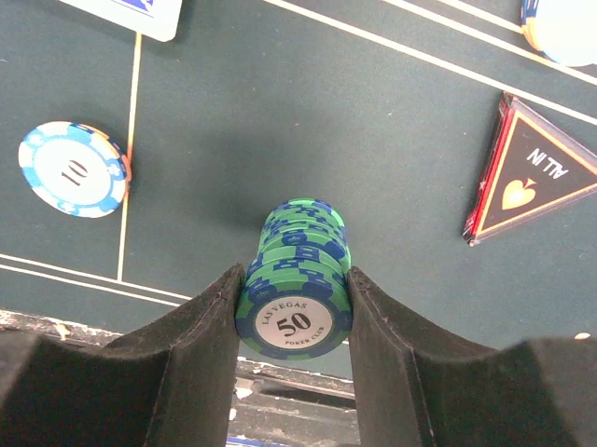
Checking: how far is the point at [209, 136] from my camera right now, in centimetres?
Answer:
The estimated depth of the point at [209, 136] from the camera is 15.4 centimetres.
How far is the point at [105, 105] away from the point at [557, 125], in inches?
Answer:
The distance separating the point at [105, 105] and the point at [557, 125] is roughly 7.4 inches.
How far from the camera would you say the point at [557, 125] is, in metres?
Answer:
Along the camera's viewing axis, the point at [557, 125] is 0.152 metres out.
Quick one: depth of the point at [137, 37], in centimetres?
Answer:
Seen from the camera, the point at [137, 37] lies at a depth of 13.4 centimetres.
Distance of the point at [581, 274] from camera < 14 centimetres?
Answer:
Nope.
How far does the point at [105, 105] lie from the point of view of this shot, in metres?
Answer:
Relative to the camera, the point at [105, 105] sits at a depth of 0.147 metres.
